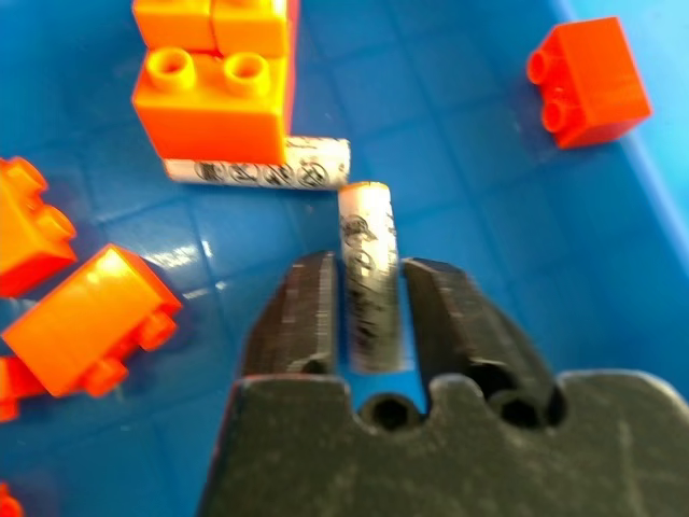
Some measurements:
In the real world, how wide is the battery near (367, 223), in cm? Format: JSON
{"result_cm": 1.3}
I need the length of the battery near (367, 223). I need it in cm. Format: JSON
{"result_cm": 4.8}
